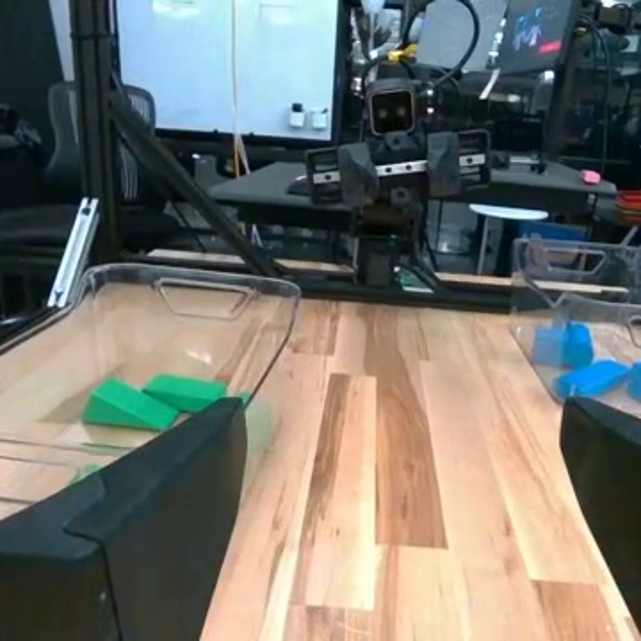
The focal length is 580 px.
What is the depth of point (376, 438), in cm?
45.4
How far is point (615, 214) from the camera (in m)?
2.425
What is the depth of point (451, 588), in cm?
31.5
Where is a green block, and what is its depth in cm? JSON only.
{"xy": [121, 408], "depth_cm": 43.0}
